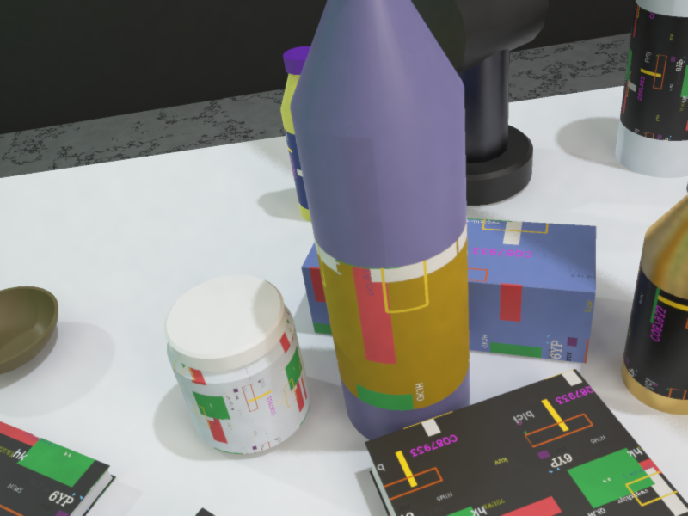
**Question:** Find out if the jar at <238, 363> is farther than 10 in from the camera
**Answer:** Yep.

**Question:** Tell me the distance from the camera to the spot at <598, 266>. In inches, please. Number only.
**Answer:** 22.7

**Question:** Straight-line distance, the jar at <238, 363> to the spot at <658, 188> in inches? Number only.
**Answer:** 17.6

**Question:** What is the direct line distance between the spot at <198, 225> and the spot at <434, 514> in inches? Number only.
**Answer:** 16.2

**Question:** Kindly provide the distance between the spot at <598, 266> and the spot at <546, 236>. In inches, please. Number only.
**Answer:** 3.9

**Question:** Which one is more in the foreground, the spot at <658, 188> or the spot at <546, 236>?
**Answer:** spot at <546, 236>

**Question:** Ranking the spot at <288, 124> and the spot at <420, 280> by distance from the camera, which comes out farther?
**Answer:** spot at <288, 124>

